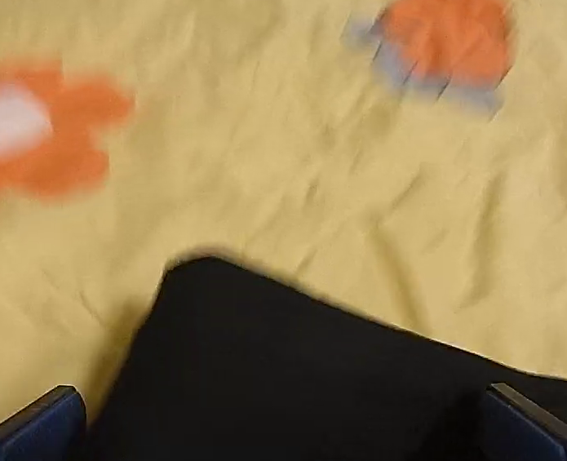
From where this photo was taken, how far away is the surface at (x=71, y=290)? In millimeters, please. About 183mm.
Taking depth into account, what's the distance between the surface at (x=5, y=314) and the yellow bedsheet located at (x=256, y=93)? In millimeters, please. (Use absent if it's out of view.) 154mm
